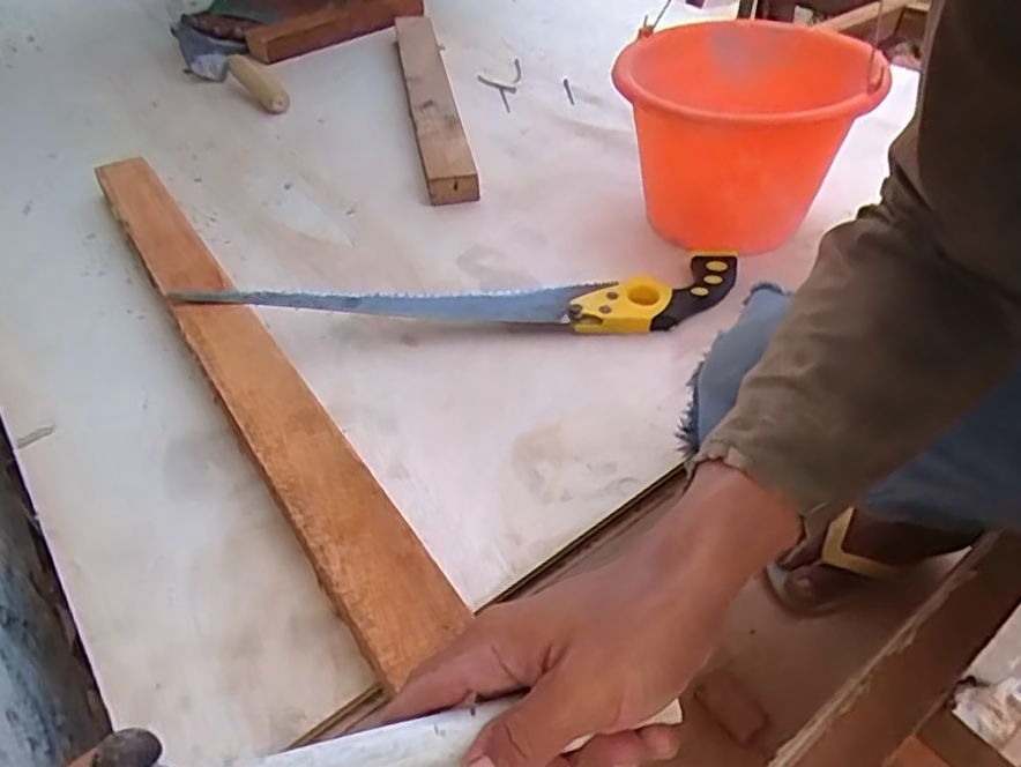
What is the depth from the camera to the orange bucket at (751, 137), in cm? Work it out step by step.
Opposite edges: (610, 79), (892, 79)
True size parallel to the image plane ≈ 27.1 cm
Size in the image = 892 - 610 = 282 px
Focal length ≈ 730 px
Depth = focal length · true size / size in the image = 730 · 27.1 / 282 = 70.2 cm
